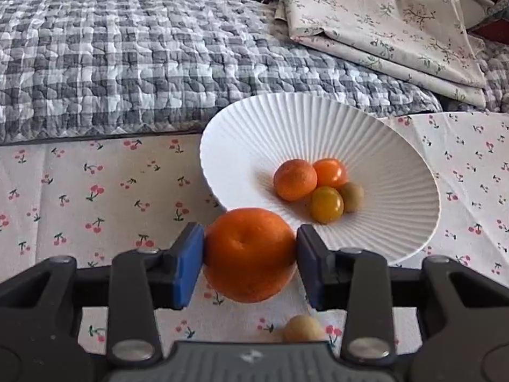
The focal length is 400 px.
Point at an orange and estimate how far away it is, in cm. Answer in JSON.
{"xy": [248, 255], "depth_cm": 14.4}
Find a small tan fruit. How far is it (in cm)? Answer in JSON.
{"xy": [302, 328], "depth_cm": 23.7}
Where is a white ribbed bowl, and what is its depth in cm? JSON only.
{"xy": [260, 132], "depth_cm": 38.2}
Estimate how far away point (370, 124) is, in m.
0.407
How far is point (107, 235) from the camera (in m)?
0.295
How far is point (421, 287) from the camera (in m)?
0.090
